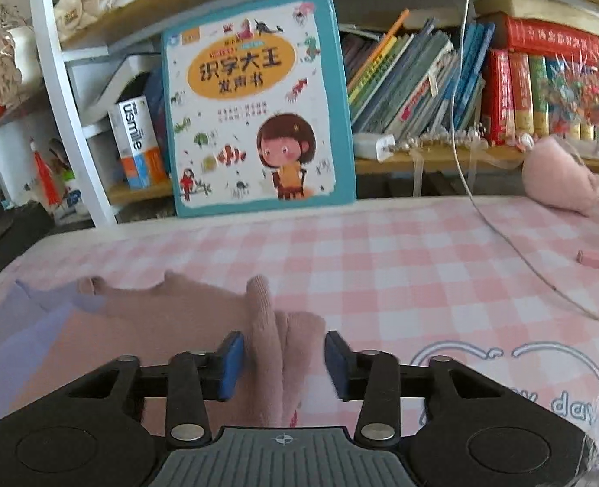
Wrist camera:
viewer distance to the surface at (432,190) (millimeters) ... 385
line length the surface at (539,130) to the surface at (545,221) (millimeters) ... 260
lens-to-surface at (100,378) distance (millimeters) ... 70
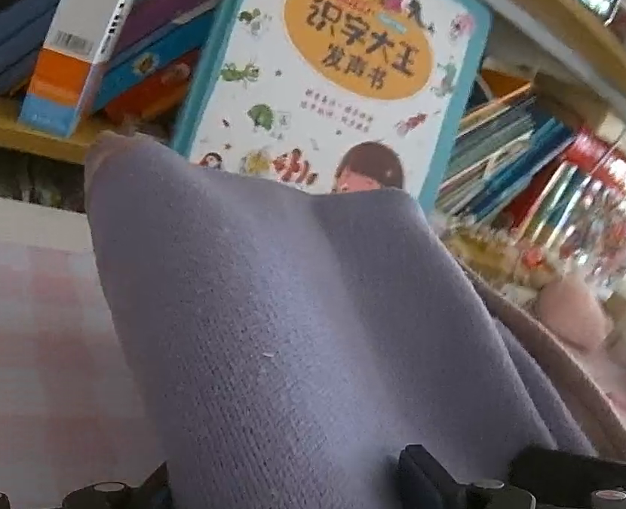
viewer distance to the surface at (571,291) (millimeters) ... 618
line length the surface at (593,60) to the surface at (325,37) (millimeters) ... 374
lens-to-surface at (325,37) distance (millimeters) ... 417
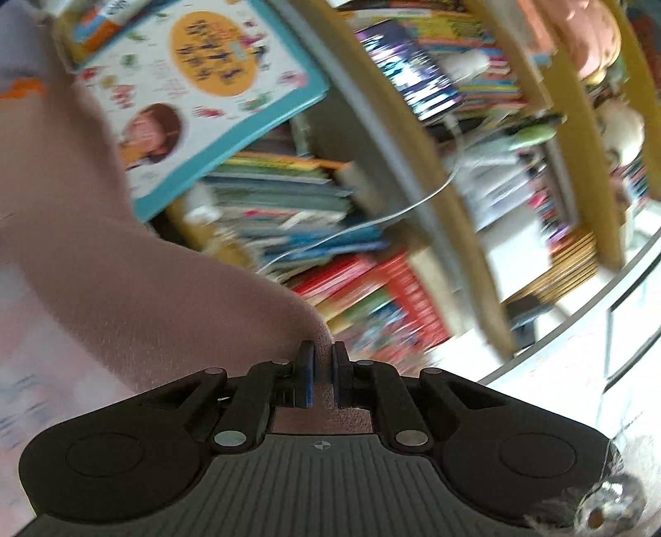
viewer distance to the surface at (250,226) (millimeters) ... 431
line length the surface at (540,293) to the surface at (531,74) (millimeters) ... 345
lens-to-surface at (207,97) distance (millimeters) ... 303
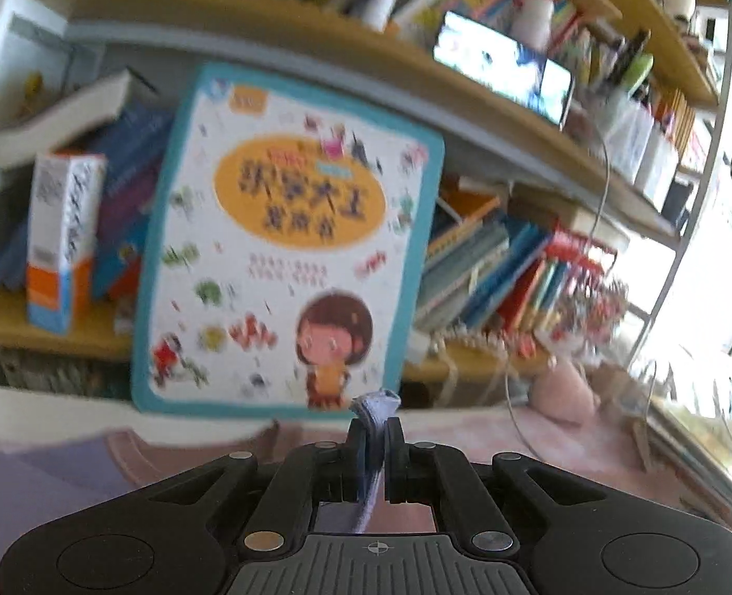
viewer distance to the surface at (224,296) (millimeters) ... 290
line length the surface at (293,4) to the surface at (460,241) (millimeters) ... 319
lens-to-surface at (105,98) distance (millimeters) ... 219
